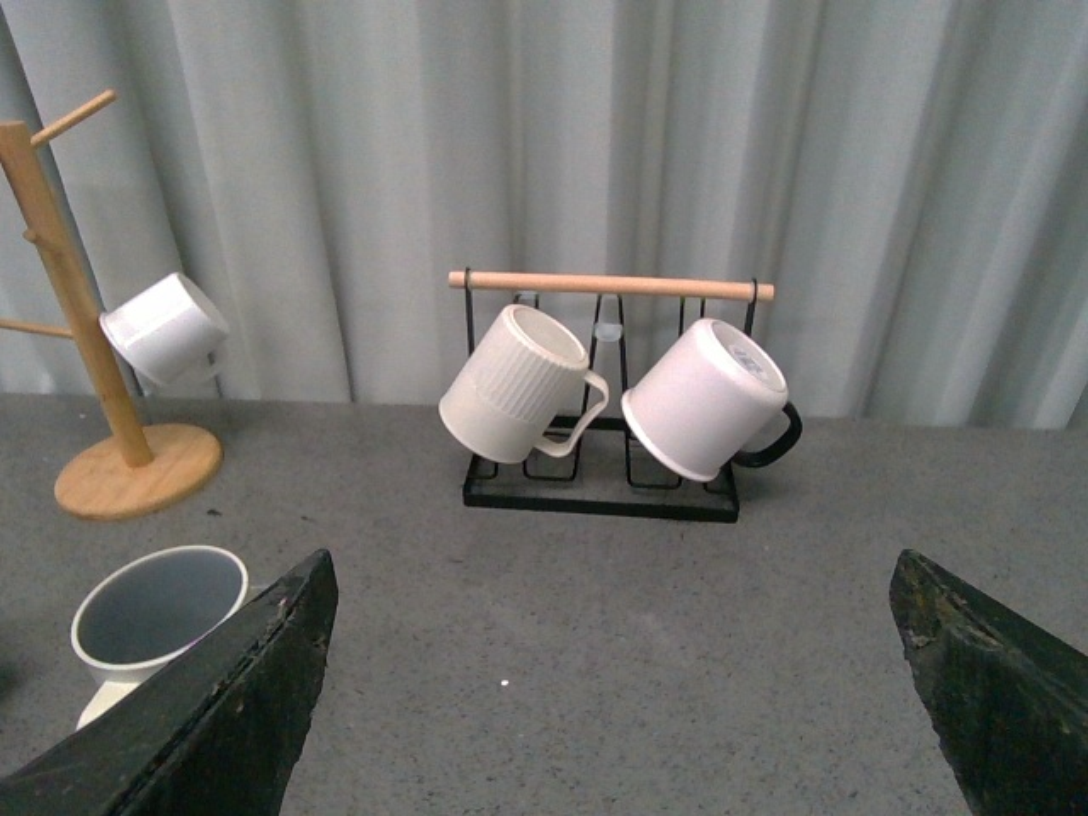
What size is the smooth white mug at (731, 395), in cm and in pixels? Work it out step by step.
True size: about 11.0 cm
Edges: (663, 465), (769, 356)
Apparent size = sqrt((769 - 663)^2 + (465 - 356)^2) = 152 px
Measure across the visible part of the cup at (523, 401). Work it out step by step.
True size: about 11.4 cm
Edges: (485, 458), (570, 333)
Apparent size = sqrt((570 - 485)^2 + (458 - 333)^2) = 151 px
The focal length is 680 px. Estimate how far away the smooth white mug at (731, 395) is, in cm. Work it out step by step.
Depth = focal length * true size / apparent size = 680 * 11.0 / 152 = 49.2 cm
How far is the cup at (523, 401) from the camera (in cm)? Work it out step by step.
Depth = focal length * true size / apparent size = 680 * 11.4 / 151 = 51.3 cm
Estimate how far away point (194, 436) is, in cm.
62.8
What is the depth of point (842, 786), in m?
0.355
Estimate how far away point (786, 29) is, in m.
0.531
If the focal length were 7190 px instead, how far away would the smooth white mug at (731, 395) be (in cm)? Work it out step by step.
Depth = focal length * true size / apparent size = 7190 * 11.0 / 152 = 520.3 cm
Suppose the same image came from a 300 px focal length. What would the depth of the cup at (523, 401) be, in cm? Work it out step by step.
Depth = focal length * true size / apparent size = 300 * 11.4 / 151 = 22.6 cm
